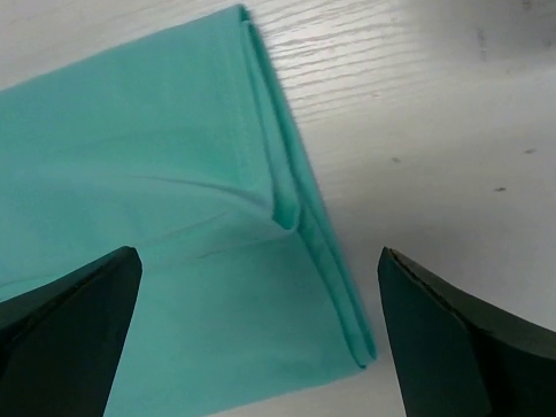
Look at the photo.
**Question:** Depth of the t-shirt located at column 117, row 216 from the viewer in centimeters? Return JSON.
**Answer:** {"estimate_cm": 25.0}

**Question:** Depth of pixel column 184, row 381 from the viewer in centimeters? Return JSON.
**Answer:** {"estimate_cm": 26.5}

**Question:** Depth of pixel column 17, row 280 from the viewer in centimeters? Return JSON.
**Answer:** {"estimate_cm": 26.8}

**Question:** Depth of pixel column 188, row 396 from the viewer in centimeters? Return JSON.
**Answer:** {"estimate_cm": 26.6}

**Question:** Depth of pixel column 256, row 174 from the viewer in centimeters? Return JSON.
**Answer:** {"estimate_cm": 23.4}

